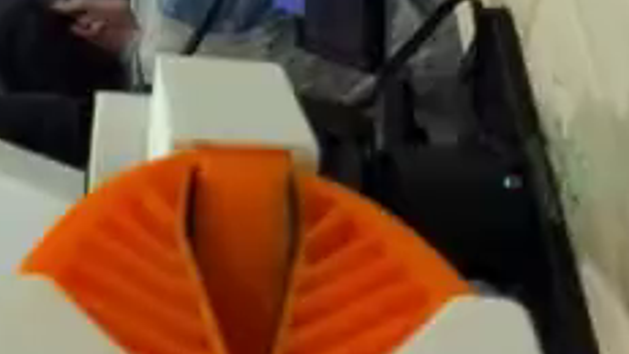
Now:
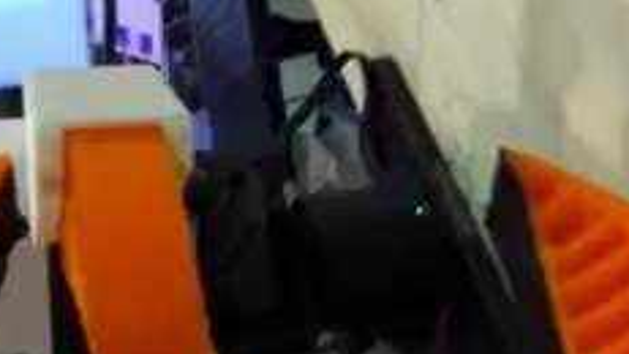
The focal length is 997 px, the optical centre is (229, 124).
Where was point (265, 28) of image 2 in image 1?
out of view
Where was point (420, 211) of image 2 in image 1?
[509, 183]
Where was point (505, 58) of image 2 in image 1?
[625, 58]
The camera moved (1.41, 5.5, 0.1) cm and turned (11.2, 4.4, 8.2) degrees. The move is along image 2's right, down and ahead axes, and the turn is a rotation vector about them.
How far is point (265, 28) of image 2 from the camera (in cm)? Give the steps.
Same point in image 1: out of view, so can't triangulate
Depth by eye ≈ 83.5 cm
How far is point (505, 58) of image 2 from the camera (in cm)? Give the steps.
Same point in image 1: (625, 58)
Lens distortion: small
Corrected for the turn = (625, 58) rotated by (-11.2, -4.4, -8.2) degrees = (540, 203)
Parallax in y = 203 - 58 = 145 px
Pixels from centre = 203 - 124 = 79 px
Depth = (focal length · move down - pixels from centre · move ahead) / parallax = (997 · 5.5 - 79 · 0.1) / 145 = (5483.5 - 7.9) / 145 = 5475.6 / 145 = 37.8 cm
